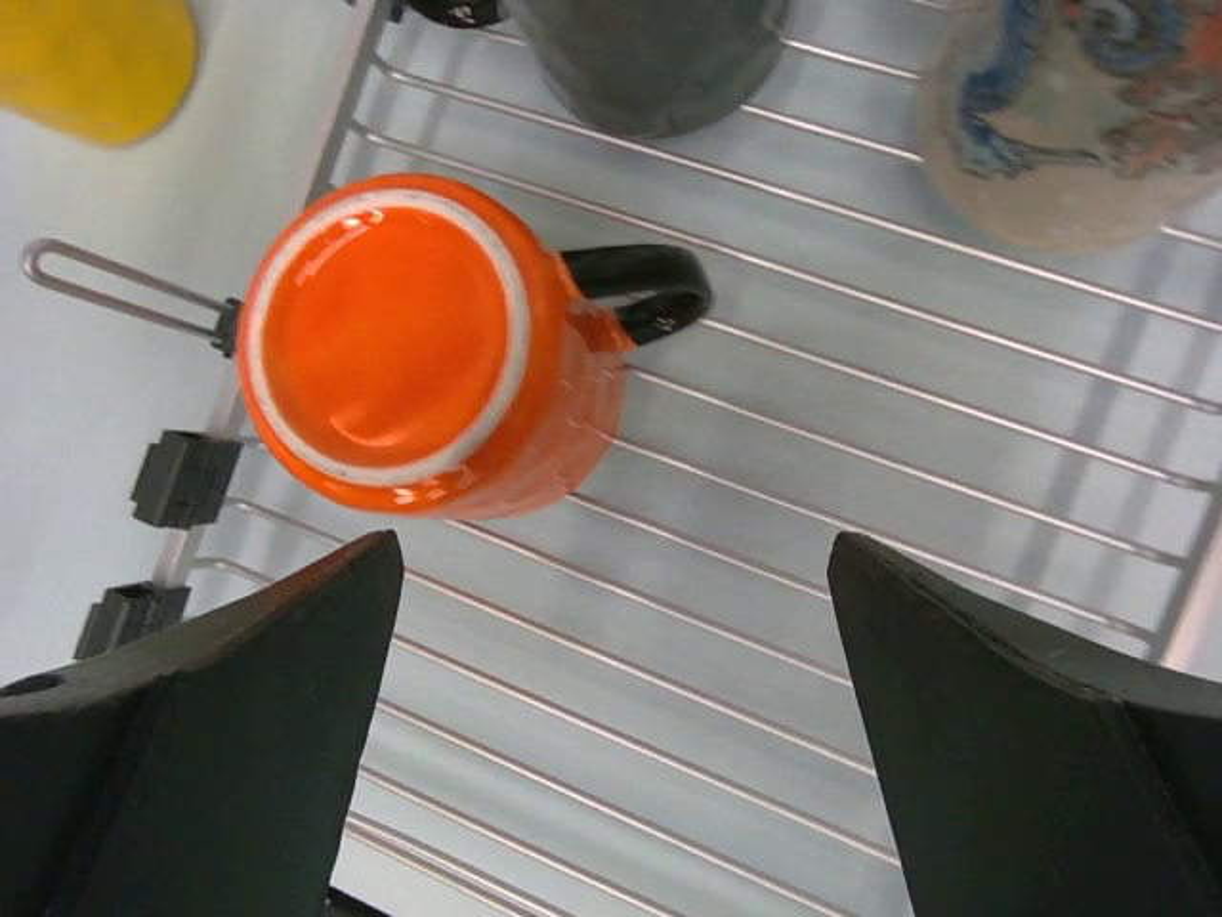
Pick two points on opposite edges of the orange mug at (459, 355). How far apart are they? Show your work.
Physical span ≈ 7.5 cm
Opposite edges: (411, 517), (504, 207)
Span in pixels = sqrt((504 - 411)^2 + (517 - 207)^2) = 324 px
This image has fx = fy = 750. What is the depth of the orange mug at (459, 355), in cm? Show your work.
Distance = focal length * physical span / span in pixels = 750 * 7.5 / 324 = 17.4 cm
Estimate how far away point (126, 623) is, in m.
0.235
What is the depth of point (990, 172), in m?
0.202
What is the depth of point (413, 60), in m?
0.307
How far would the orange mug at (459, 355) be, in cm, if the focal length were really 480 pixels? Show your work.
Distance = focal length * physical span / span in pixels = 480 * 7.5 / 324 = 11.1 cm
